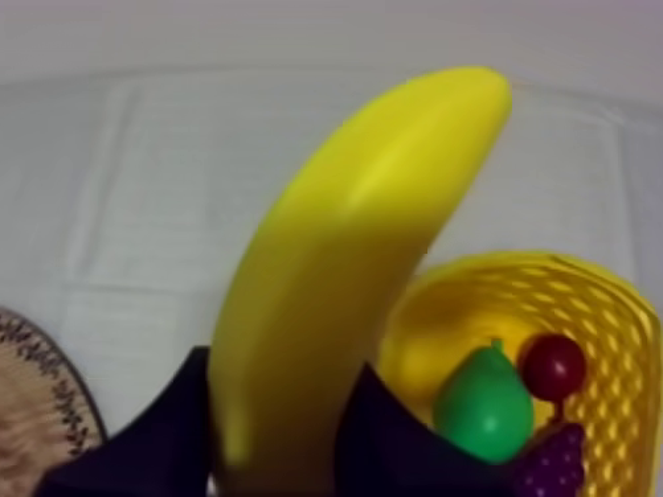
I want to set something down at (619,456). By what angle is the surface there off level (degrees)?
76

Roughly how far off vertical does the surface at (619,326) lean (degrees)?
12

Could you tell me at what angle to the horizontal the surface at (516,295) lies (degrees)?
83

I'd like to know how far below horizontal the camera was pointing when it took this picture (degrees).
72

